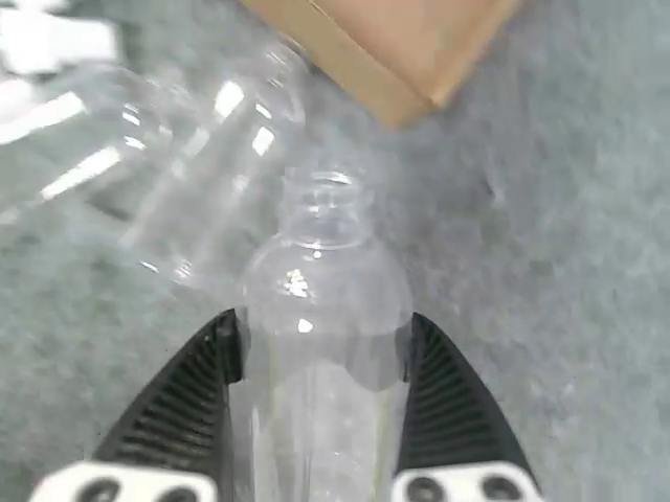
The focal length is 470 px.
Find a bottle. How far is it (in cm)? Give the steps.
Pixel: (207, 213)
Edges: (167, 276), (304, 61)
Size in pixels = √((304 − 167)² + (276 − 61)²) = 255 px
Real size ≈ 12.0 cm
Depth = focal length × real size / size in pixels = 470 × 12.0 / 255 = 22.1 cm
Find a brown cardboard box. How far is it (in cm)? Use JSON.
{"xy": [401, 54], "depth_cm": 23.1}
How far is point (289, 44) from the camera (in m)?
0.221
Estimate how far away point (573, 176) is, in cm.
25.0
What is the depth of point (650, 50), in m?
0.253
